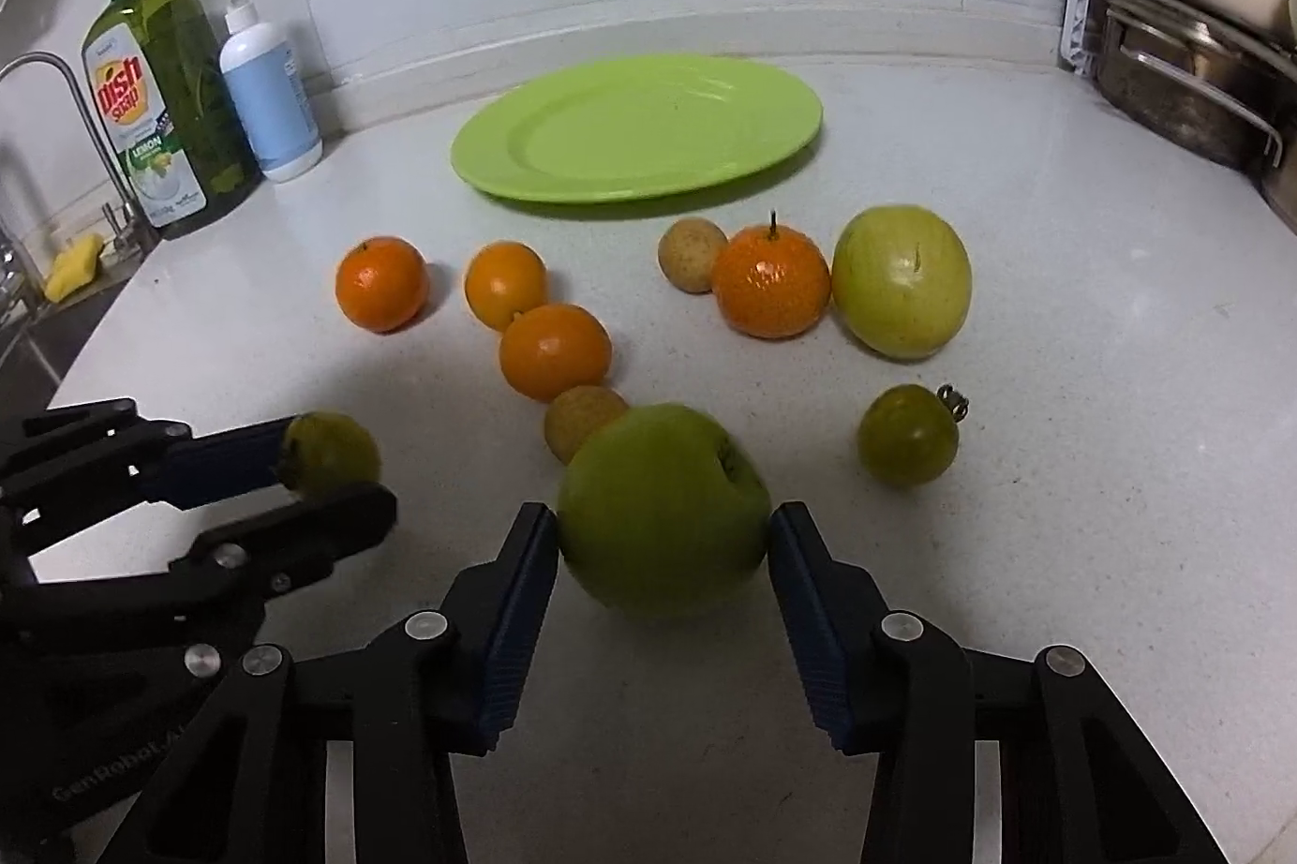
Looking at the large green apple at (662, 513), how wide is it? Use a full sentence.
The large green apple at (662, 513) has a width of 4.4 cm.
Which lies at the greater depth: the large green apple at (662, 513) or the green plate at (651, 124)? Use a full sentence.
Of the large green apple at (662, 513) and the green plate at (651, 124), the one with the larger depth is the green plate.
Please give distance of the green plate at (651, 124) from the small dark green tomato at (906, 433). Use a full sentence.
The green plate at (651, 124) and the small dark green tomato at (906, 433) are 26.6 cm apart.
